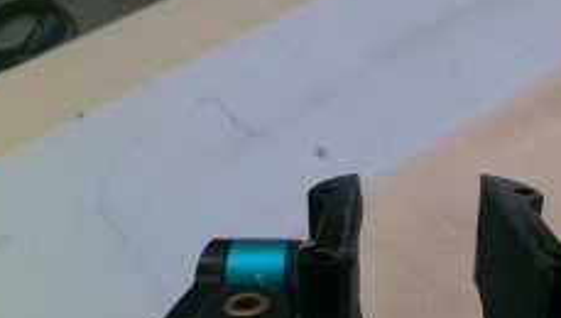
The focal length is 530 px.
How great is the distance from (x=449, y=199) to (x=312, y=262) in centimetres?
15.6

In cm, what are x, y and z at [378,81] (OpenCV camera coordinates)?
(4.9, -3.8, 26.1)

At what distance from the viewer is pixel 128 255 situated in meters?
0.225

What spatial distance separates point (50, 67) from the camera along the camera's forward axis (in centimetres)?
31.0

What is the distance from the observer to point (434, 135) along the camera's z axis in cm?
23.7

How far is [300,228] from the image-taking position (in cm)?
21.9

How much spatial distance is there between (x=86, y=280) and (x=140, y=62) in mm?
124

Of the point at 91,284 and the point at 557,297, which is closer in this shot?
the point at 557,297

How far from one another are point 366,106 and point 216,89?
7.5 cm

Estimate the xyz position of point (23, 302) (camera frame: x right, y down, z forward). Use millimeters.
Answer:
(-98, 56, 220)

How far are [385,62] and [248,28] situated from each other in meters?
0.080

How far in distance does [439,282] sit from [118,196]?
14.2 centimetres

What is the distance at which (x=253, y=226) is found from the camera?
0.733 feet

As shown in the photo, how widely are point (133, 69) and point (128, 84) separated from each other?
0.035 ft

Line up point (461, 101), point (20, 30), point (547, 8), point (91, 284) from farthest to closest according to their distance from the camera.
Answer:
1. point (20, 30)
2. point (547, 8)
3. point (461, 101)
4. point (91, 284)

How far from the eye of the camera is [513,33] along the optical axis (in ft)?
0.883

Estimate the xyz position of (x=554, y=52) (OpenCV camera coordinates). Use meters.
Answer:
(0.140, -0.055, 0.256)

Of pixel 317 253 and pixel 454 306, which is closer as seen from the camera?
pixel 317 253

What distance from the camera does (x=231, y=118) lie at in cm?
26.1

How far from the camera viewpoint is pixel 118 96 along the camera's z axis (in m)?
0.280

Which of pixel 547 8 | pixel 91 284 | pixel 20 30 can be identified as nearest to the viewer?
pixel 91 284

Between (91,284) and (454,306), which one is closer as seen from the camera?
(454,306)

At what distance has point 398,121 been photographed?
0.245 metres
